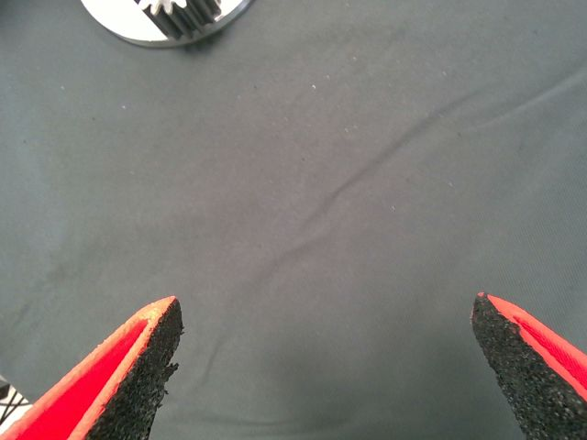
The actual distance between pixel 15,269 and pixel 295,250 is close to 17.9 centimeters.
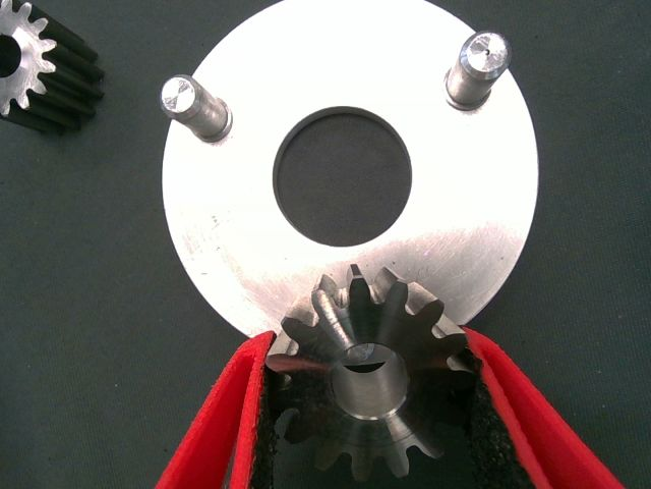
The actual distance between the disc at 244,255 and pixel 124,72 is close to 8.9 centimeters.
